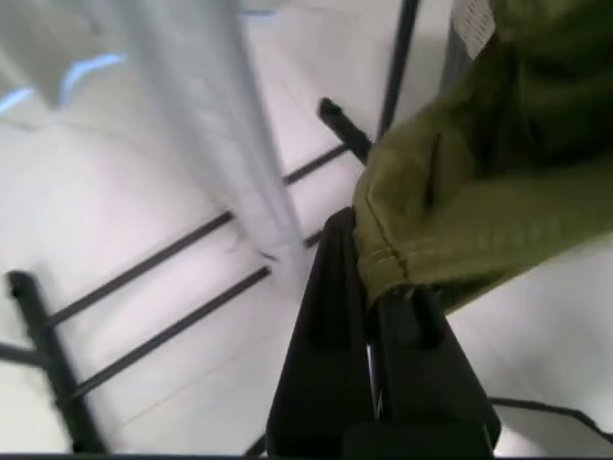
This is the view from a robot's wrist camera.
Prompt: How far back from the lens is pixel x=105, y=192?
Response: 90.0 centimetres

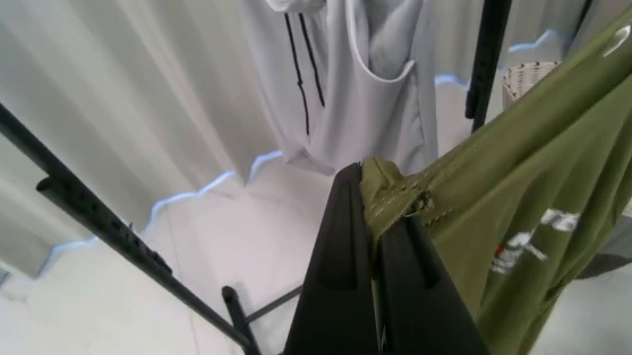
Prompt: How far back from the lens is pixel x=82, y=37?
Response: 96.3 centimetres

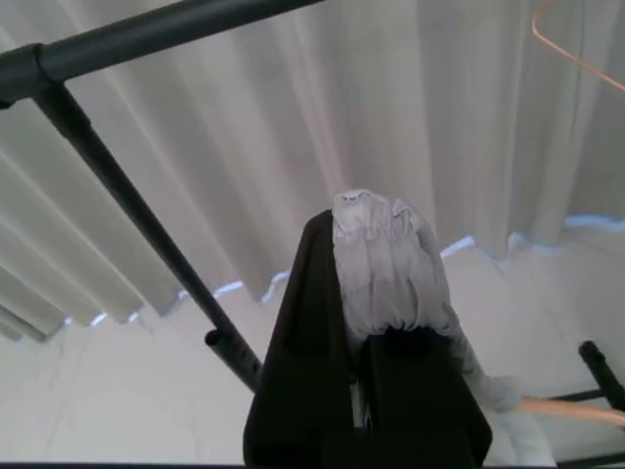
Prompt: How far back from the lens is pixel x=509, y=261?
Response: 139.0 centimetres

